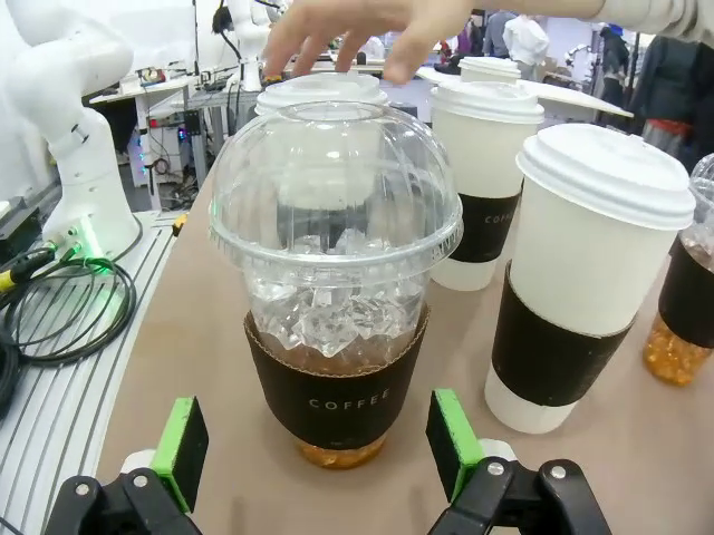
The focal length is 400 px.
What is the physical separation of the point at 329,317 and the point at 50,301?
637 millimetres

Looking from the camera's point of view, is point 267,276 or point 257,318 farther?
point 257,318

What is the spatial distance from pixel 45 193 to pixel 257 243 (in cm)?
378.7

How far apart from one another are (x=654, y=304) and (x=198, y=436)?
1.346 feet

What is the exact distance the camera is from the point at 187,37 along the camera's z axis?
1.924 meters

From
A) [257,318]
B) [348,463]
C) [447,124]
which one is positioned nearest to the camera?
[257,318]

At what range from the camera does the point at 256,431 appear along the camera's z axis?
0.224 metres

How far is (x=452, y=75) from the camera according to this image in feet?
6.033

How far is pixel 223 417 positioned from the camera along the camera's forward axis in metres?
0.230

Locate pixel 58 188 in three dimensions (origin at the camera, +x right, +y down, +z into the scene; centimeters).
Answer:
(-261.9, -77.8, 279.3)

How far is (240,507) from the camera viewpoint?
18.2 centimetres

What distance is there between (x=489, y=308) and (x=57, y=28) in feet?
2.392

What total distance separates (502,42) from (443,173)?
5584 millimetres

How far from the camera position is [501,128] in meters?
0.248

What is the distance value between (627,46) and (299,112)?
183.16 inches

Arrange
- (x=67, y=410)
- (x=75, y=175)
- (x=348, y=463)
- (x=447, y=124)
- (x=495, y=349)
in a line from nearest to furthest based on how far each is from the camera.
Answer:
(x=348, y=463) < (x=495, y=349) < (x=447, y=124) < (x=67, y=410) < (x=75, y=175)

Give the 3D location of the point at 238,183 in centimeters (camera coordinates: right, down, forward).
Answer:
(-3.7, -2.9, 11.9)

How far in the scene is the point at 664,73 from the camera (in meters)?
1.736

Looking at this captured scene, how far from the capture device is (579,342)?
0.169 meters

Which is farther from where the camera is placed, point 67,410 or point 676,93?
point 676,93

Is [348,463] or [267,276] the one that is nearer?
[267,276]

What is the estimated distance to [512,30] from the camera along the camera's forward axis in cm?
390.8

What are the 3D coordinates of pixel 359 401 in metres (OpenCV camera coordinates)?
(0.001, 0.051, 0.160)
